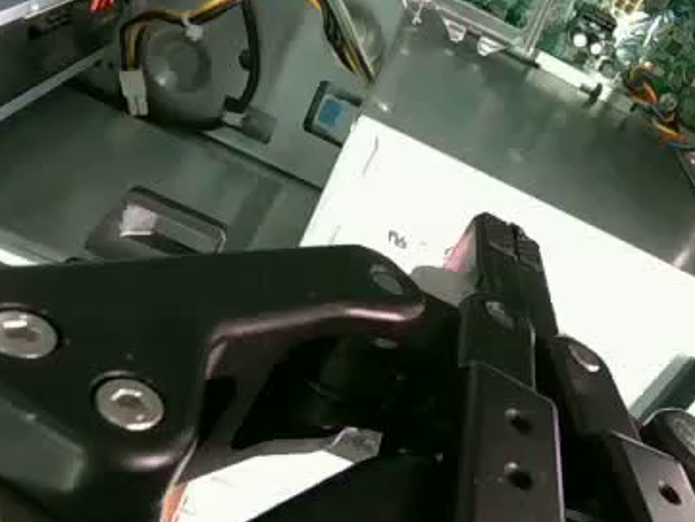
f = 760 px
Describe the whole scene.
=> A black mechanical gripper with metal screws fills the lower part of the view. Behind it are a bright white sheet-like surface with some handwriting and grey metal casing that looks like the inside of a computer. Bundles of coloured wires and green circuit boards are visible along the top.
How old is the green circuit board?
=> The photo can't show how old the circuit board is.
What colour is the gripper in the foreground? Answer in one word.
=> Black
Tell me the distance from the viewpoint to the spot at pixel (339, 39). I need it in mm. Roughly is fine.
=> 315 mm
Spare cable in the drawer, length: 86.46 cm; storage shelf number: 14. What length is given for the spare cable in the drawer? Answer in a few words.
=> 86.46 cm
